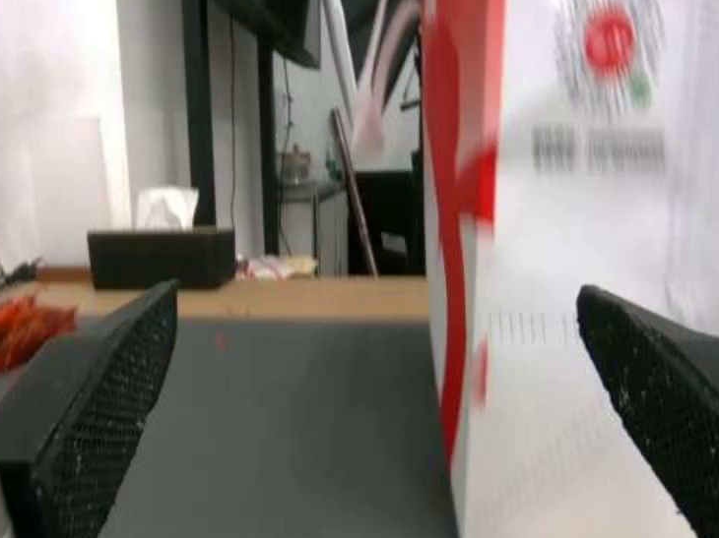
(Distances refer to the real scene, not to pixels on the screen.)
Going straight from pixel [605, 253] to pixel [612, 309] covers 12 cm.
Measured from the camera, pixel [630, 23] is 20 cm away.
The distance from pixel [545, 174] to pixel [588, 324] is 11 cm.
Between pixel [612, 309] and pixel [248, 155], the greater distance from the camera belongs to pixel [248, 155].
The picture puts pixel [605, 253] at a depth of 22 cm.
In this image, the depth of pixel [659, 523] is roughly 23 cm.
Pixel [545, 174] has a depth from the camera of 21 cm.
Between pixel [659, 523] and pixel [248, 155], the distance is 125 cm.
